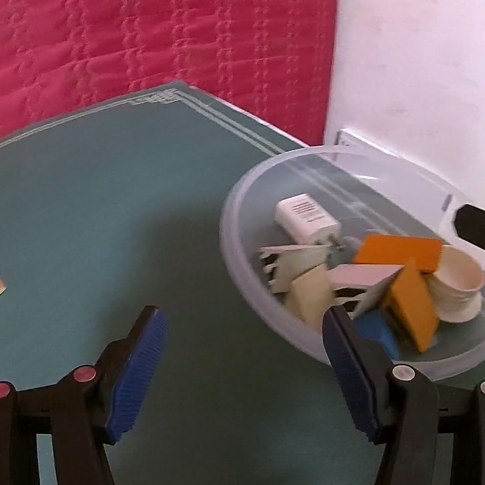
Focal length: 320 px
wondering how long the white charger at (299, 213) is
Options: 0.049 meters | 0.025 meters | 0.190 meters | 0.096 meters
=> 0.049 meters
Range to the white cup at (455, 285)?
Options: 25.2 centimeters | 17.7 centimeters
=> 17.7 centimeters
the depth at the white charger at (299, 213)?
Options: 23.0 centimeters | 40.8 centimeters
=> 23.0 centimeters
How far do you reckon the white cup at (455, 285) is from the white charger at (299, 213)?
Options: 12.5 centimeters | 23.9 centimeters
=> 12.5 centimeters
